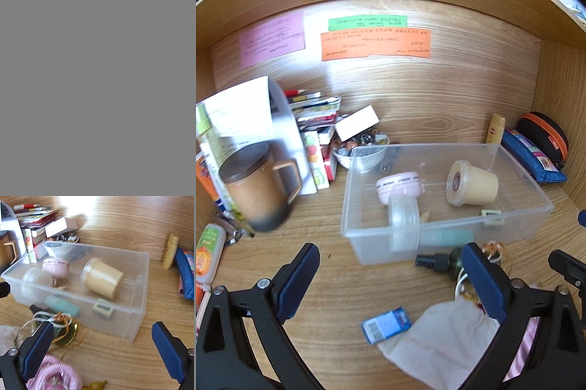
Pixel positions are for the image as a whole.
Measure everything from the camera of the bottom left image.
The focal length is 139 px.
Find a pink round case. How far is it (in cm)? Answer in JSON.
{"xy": [56, 268], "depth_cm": 26.9}
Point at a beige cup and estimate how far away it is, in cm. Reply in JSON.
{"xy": [104, 279], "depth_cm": 24.1}
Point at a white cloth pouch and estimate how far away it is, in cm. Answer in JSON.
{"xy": [1, 338], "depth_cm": 13.4}
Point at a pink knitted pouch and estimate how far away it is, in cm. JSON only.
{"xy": [58, 386], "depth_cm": 12.4}
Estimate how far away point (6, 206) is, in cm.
24.3
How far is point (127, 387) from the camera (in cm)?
15.0
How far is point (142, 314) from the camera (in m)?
0.156
